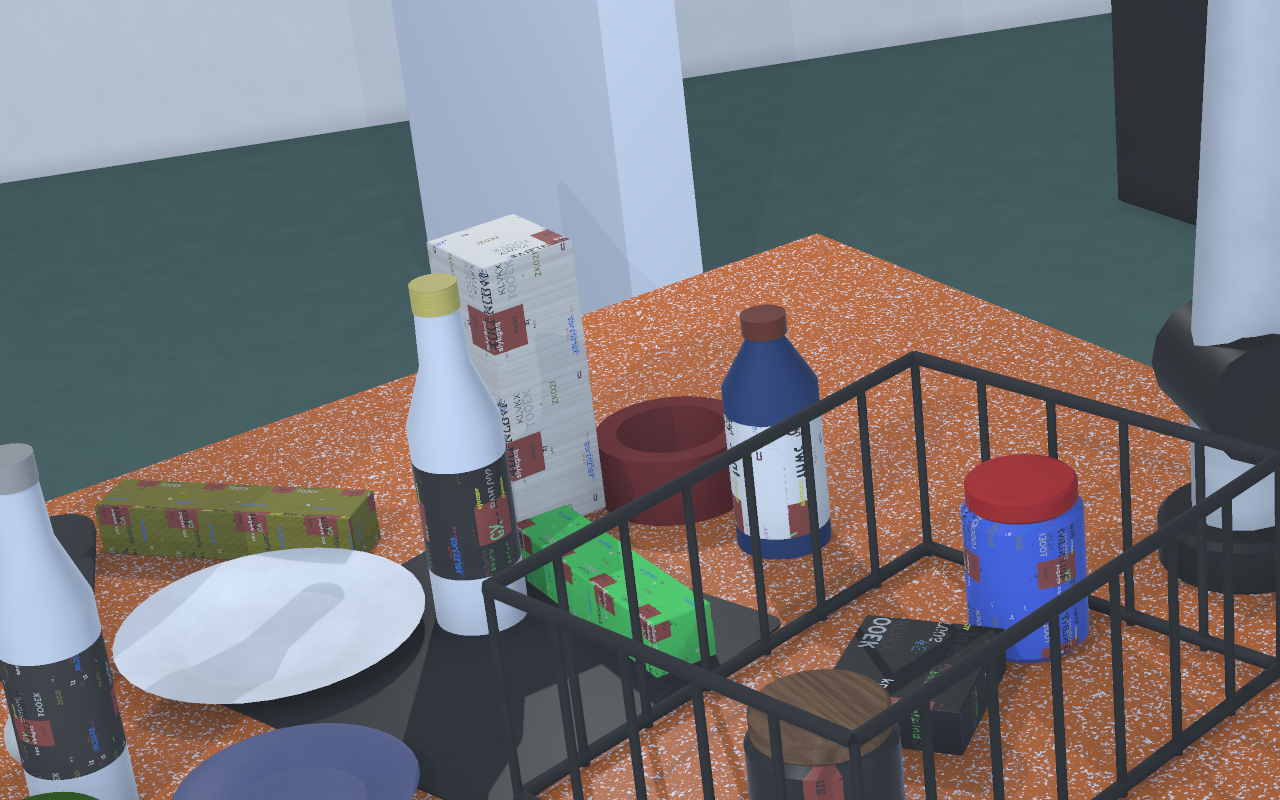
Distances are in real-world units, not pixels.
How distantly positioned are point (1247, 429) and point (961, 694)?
9.85 inches

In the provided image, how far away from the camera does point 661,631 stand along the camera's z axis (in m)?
1.58

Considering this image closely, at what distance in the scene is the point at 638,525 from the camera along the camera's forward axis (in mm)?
1780

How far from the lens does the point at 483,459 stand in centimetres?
161.6

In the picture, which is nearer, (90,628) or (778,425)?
(90,628)

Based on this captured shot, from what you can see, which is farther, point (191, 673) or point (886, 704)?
point (191, 673)

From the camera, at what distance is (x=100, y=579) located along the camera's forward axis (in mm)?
1794

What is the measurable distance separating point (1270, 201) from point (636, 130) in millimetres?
1825

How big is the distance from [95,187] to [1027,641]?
11.192 ft

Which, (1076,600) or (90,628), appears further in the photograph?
(90,628)

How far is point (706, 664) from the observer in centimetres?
155.9

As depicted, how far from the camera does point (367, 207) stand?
14.533 feet

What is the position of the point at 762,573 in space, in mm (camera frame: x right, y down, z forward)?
(74, 105, 1575)

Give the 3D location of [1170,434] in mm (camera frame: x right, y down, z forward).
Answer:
(305, 20, 1501)

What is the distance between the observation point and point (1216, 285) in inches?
61.05

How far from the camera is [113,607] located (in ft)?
5.76

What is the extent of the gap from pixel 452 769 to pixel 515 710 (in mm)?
69
